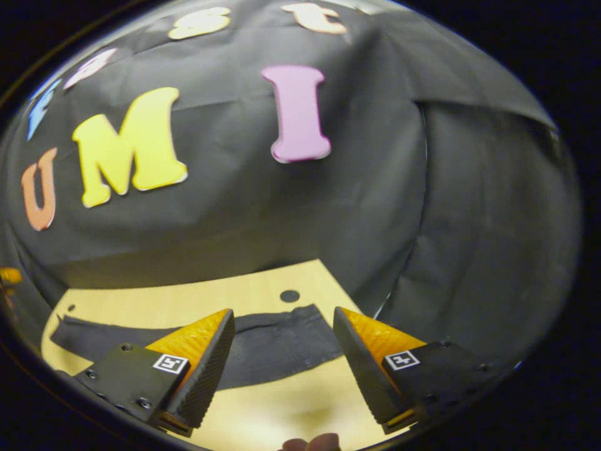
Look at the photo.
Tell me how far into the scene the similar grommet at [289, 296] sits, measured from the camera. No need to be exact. The camera is separated from the similar grommet at [289, 296] by 0.49 metres.
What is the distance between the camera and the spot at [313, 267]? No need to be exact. Seen from the camera, the spot at [313, 267] lies at a depth of 0.61 metres.
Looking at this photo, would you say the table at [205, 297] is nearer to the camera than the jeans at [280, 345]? No.
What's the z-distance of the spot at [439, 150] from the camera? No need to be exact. The spot at [439, 150] is at a depth of 0.51 metres.
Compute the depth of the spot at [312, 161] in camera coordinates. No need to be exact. The estimated depth of the spot at [312, 161] from the camera is 0.54 metres.
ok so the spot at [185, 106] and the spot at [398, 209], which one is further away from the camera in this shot In terms of distance to the camera, between the spot at [185, 106] and the spot at [398, 209] the larger belongs to the spot at [398, 209].
